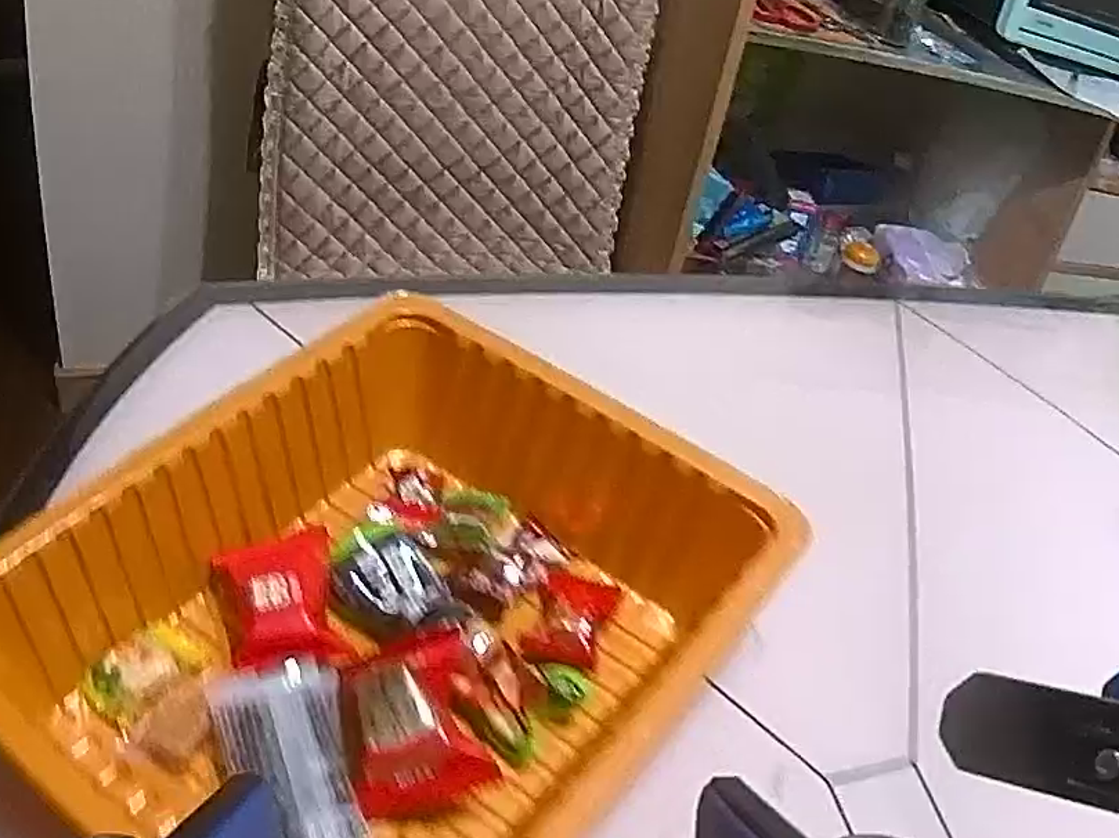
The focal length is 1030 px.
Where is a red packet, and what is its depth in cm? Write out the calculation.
Pixel: (273, 593)
Edge pixels: (222, 614), (329, 592)
Span in the image = √((329 - 222)² + (614 - 592)²) = 109 px
Actual span ≈ 4.3 cm
Distance from the camera = focal length × actual span / span in the image = 1030 × 4.3 / 109 = 40.6 cm
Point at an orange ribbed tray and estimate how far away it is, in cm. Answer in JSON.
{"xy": [515, 418], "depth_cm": 44.9}
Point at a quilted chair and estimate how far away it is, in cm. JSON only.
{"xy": [473, 44], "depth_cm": 104.0}
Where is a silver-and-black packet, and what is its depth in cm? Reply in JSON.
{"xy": [293, 764], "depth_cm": 34.0}
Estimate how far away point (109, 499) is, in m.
0.358
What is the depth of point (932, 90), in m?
1.382
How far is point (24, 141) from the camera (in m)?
2.126
